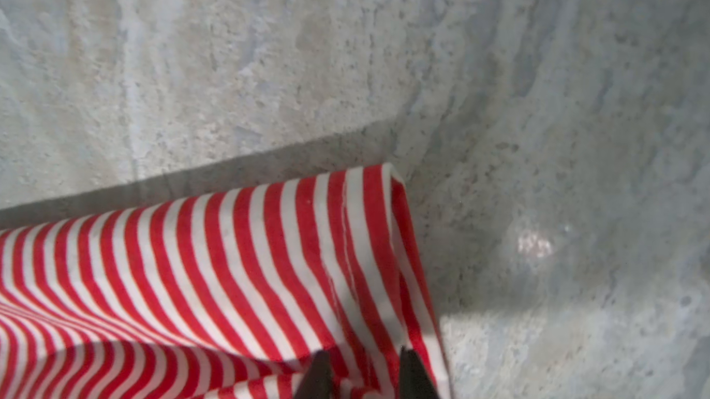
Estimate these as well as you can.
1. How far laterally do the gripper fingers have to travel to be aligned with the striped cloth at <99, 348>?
left by 8.6 cm
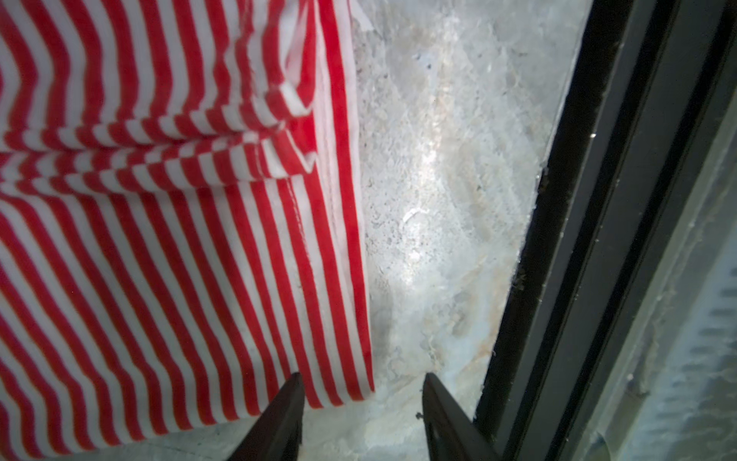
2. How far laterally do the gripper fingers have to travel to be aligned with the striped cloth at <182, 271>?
left by 7.0 cm
